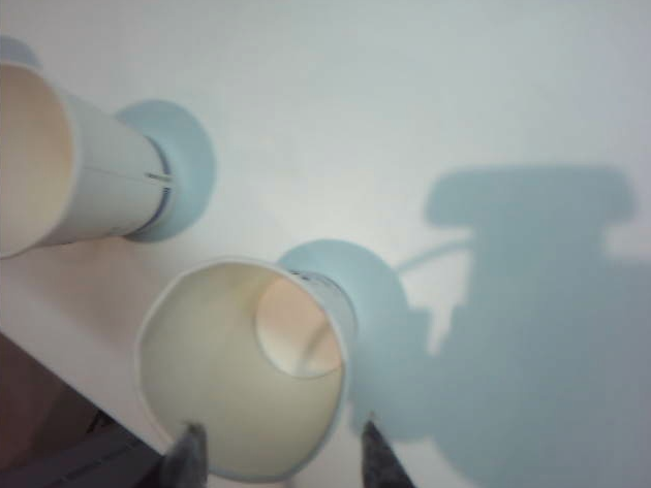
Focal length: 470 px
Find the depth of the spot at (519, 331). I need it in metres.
Roughly 0.22 metres from the viewpoint.
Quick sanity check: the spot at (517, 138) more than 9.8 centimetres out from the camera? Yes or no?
yes
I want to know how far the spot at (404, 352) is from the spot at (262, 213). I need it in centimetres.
Best guess: 10 centimetres.
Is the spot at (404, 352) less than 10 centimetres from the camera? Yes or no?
no
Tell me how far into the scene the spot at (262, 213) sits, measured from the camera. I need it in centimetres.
24 centimetres or so.
